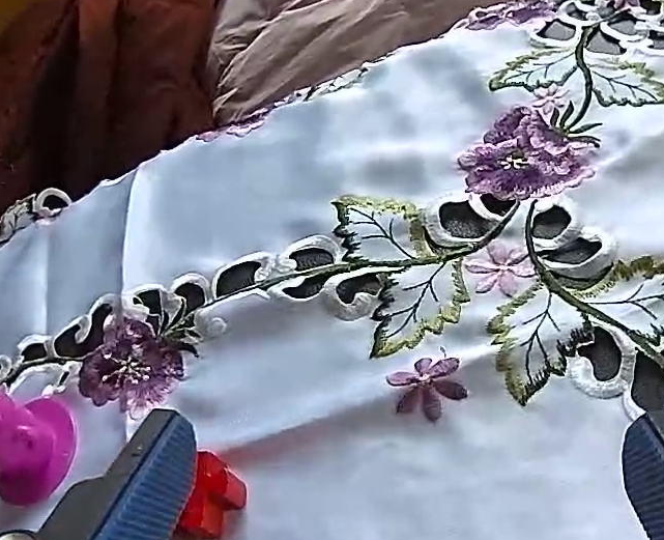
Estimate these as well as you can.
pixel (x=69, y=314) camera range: 0.329 meters.
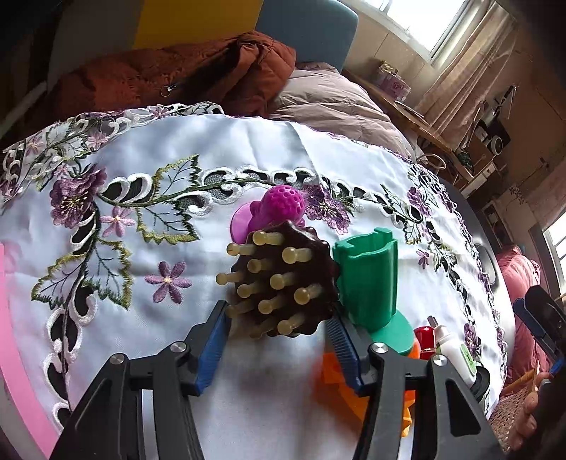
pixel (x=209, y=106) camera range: 0.247 meters.
